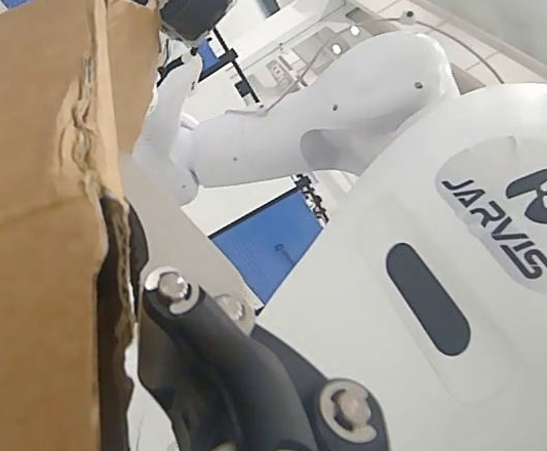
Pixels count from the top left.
Distance of the spot at [419, 210] from the lens in mm?
Answer:
316
Distance of the spot at [140, 241] from the lens in mm?
Answer:
95
Distance of the spot at [362, 257] from the lens in mm?
Answer:
348
Distance of the spot at [439, 13] from the lens in mm?
Answer:
6176
Distance of the spot at [428, 5] from the lens in mm?
Answer:
6204
Distance of the spot at [271, 48] from the lens in mm?
Answer:
6093
